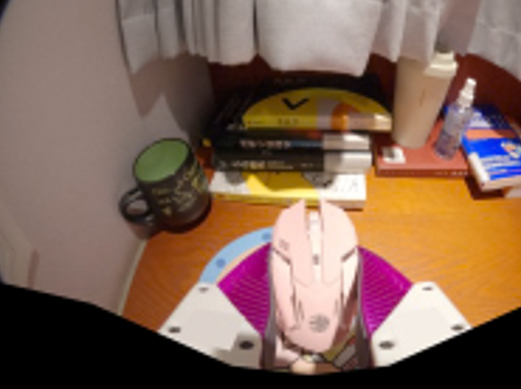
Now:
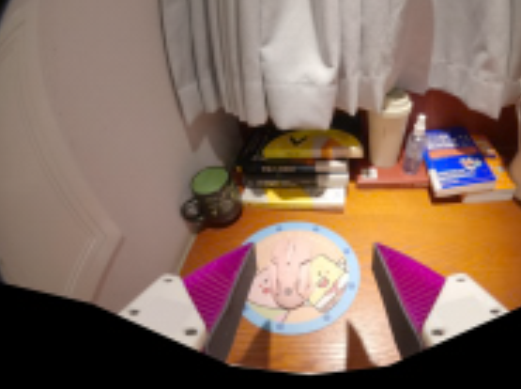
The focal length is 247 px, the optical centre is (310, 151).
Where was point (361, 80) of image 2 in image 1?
[409, 11]
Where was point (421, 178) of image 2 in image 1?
[459, 165]
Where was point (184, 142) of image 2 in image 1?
[127, 101]
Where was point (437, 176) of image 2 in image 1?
[481, 162]
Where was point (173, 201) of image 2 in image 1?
[108, 193]
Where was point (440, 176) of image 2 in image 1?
[484, 163]
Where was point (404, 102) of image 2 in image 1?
[449, 60]
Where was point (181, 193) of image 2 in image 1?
[120, 180]
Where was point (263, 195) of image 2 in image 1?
[241, 184]
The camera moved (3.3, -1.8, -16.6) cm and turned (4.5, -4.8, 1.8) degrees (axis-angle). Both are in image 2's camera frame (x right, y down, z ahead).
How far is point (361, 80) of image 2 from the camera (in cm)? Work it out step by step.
Same point in image 1: (409, 11)
Lens distortion: too large to triangulate
Depth by eye ≈ 37.1 cm
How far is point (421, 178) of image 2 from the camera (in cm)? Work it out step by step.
Same point in image 1: (459, 165)
Lens distortion: too large to triangulate
Depth by eye ≈ 48.4 cm
